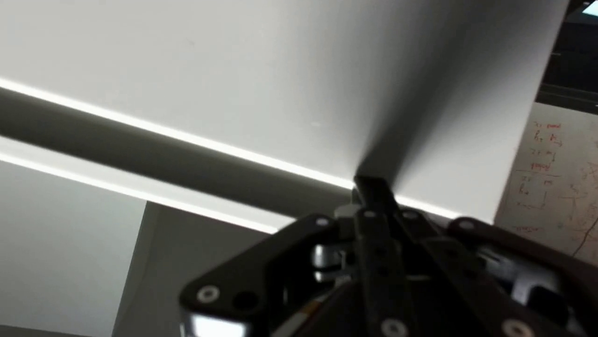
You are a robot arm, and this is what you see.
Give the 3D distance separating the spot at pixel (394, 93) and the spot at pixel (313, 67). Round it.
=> Approx. 0.04 m.
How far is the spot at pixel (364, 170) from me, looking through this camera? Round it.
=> Approx. 0.17 m.
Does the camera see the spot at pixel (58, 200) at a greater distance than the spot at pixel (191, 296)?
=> Yep.
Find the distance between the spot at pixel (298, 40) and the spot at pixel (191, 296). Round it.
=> Approx. 0.12 m.
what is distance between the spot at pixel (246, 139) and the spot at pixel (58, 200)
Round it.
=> Approx. 0.72 m.
